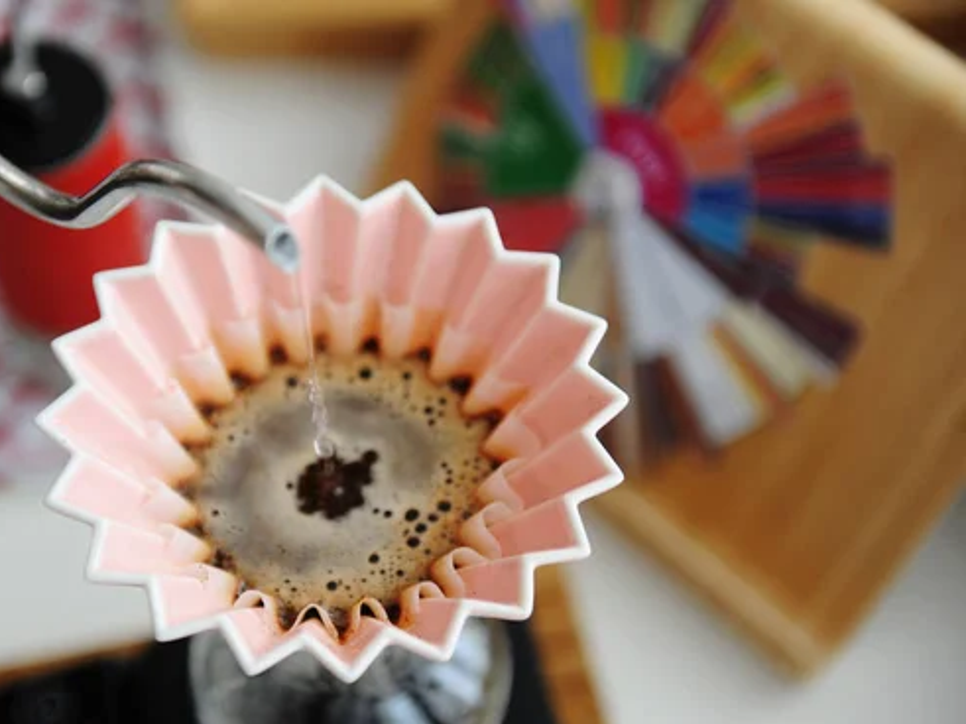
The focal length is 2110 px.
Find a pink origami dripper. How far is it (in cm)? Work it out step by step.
Location: (351, 305)
Endpoints: (44, 427), (614, 388)
Size in pixels = sqrt((614 - 44)^2 + (427 - 388)^2) = 571 px
Actual size ≈ 13.9 cm
Depth = focal length * actual size / size in pixels = 2110 * 13.9 / 571 = 51.4 cm
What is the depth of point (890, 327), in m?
0.691
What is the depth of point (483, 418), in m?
0.539
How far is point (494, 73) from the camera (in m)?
0.762
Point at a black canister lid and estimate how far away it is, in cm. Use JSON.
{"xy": [40, 115], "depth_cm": 68.1}
